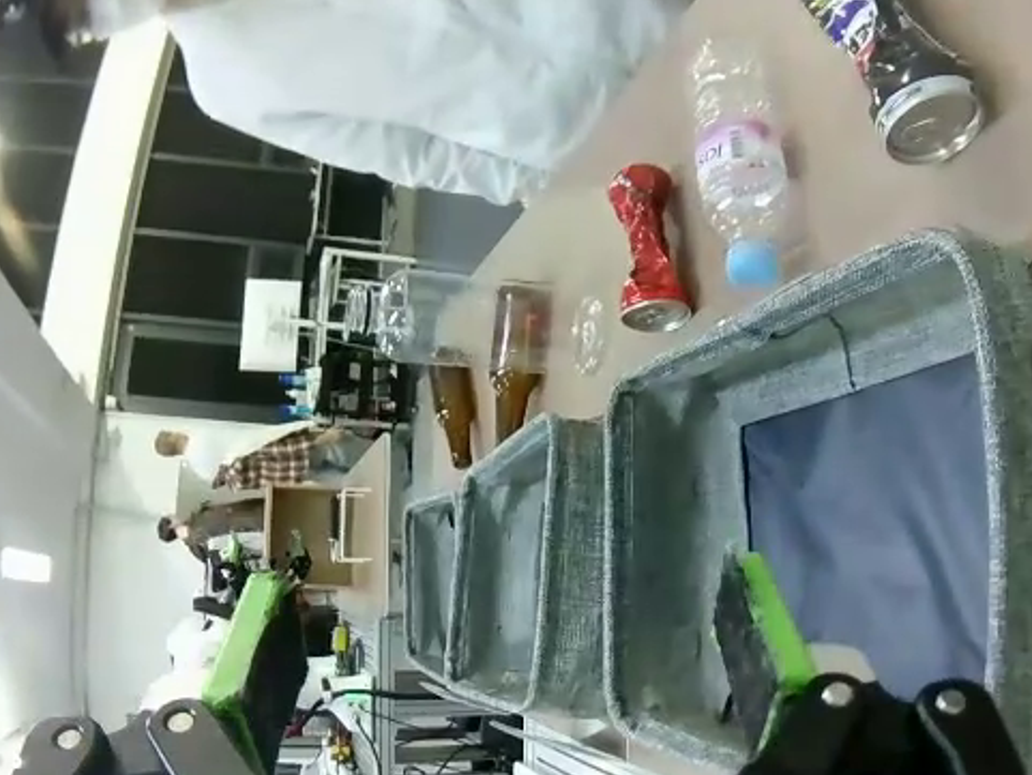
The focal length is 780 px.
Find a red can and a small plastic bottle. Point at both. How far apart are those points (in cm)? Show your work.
Red can: pixel (649, 243), depth ≈ 55.5 cm
Small plastic bottle: pixel (734, 162), depth ≈ 43.6 cm
Offset across the image ≈ 4.3 cm
Depth offset = 55.5 - 43.6 = 11.9 cm
Straight-line distance = sqrt(offset across the image^2 + depth offset^2) = sqrt(4.3^2 + 11.9^2) = 12.7 cm
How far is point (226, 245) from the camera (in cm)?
468.6
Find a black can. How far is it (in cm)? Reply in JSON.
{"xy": [885, 20], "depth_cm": 31.2}
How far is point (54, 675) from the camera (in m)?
3.86
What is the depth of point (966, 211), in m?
0.32
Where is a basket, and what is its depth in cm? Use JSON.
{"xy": [1030, 486], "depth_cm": 22.1}
